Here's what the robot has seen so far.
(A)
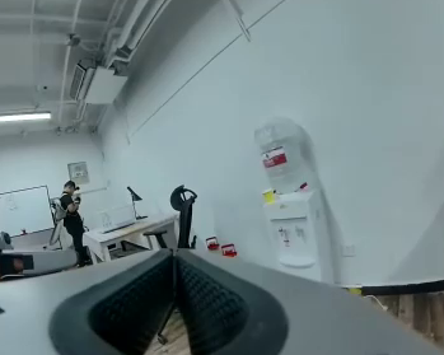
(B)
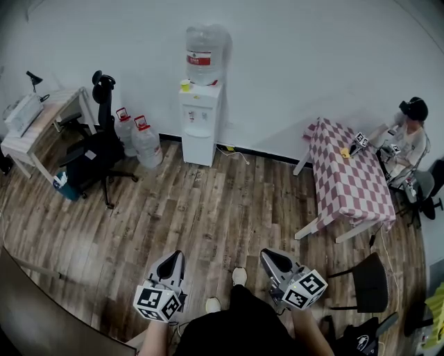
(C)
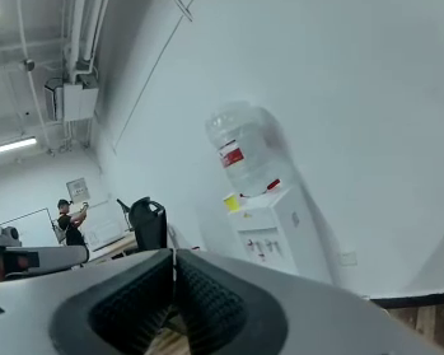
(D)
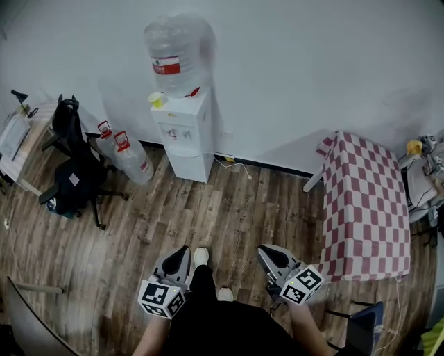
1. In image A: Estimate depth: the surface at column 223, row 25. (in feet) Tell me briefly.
It's roughly 4.7 feet from the lens.
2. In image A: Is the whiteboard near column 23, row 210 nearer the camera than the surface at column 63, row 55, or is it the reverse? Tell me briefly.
The closer one is the surface at column 63, row 55.
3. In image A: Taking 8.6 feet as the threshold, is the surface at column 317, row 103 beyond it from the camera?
no
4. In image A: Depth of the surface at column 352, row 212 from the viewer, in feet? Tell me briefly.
I'd say 3.9 feet.
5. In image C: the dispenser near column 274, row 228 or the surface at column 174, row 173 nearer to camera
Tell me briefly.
Should be the dispenser near column 274, row 228.
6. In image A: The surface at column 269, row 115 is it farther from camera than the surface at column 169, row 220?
no
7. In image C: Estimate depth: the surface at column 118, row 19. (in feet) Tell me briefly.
I'd estimate 5.1 feet.
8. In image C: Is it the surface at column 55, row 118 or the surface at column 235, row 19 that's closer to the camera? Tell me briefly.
The surface at column 235, row 19 is nearer the lens.
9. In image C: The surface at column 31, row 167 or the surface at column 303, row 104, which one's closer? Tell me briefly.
That's the surface at column 303, row 104.
